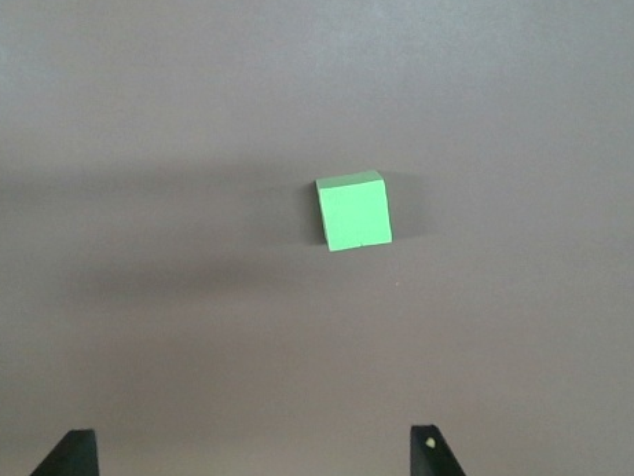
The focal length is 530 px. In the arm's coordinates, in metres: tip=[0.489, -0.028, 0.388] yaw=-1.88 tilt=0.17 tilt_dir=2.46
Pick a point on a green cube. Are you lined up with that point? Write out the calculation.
Green cube: pixel (352, 200)
Going straight down, the gripper lands at: (299, 194)
Gap right in the image ≈ 0.051 m
Gap up in the image ≈ 0.005 m
Image right, in the arm's axes = (cos(yaw), sin(yaw)) = (cos(-1.88), sin(-1.88)) = (-0.304, -0.953)
Image up, in the arm's axes = (-sin(yaw), cos(yaw)) = (0.953, -0.304)
Move = gap right × image right + gap up × image up = 0.051 × (-0.304, -0.953) + 0.005 × (0.953, -0.304) = (-0.011, -0.050) m
Goal = tip + move = (0.489, -0.028) + (-0.011, -0.050) = (0.478, -0.078) m
Distance to move = √((-0.011)² + (-0.050)²) = 0.051 m
Lined up (within 0.02 m)? 0.051 ≥ 0.02, so no
